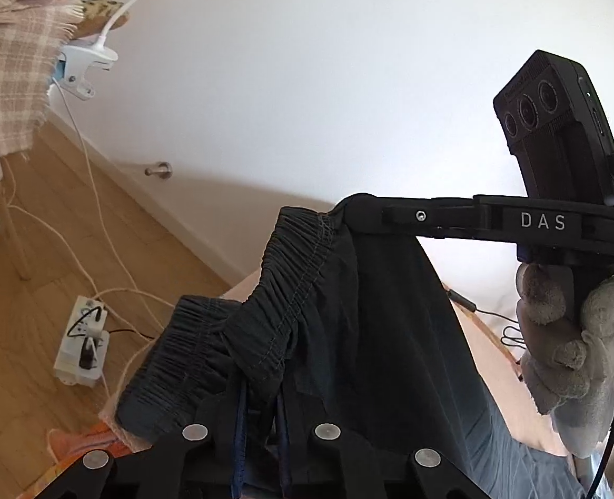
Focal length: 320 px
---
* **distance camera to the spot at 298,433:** 7 cm
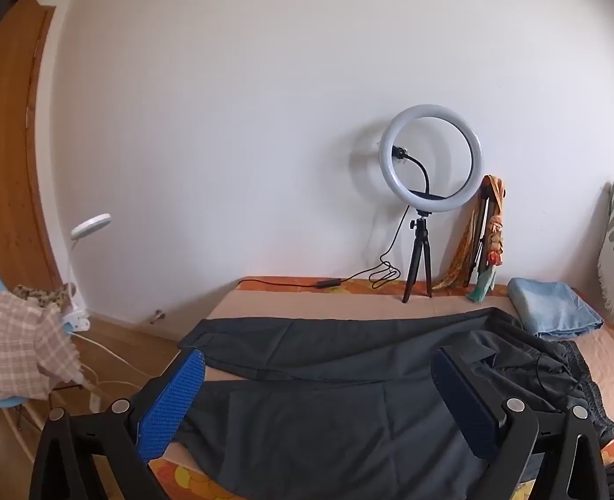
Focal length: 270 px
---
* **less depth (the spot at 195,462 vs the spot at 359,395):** the spot at 195,462
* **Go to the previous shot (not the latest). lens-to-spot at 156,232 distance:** 80 cm
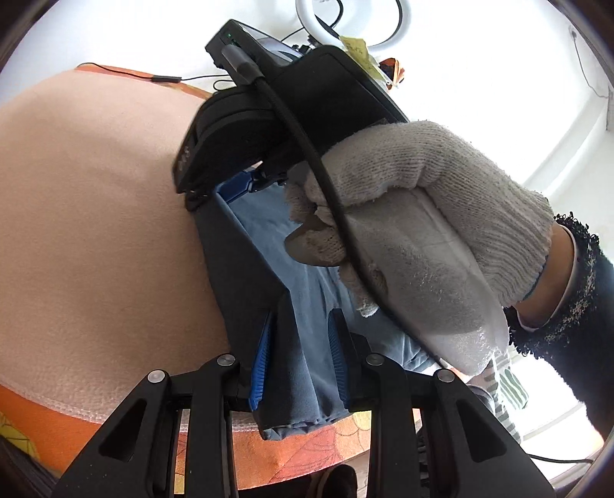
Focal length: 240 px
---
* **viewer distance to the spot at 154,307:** 13 cm
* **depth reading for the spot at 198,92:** 39 cm
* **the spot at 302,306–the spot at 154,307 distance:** 11 cm
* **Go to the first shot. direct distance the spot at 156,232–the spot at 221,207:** 20 cm
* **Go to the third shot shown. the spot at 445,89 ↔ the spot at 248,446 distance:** 86 cm
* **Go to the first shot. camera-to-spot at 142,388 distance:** 12 cm
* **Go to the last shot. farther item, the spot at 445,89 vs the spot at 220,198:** the spot at 445,89
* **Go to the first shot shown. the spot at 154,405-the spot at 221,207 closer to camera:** the spot at 154,405
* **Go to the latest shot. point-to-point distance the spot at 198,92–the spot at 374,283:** 54 cm
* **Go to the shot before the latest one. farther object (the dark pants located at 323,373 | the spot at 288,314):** the spot at 288,314
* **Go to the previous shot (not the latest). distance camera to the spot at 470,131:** 49 cm
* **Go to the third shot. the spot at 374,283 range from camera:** 8 cm
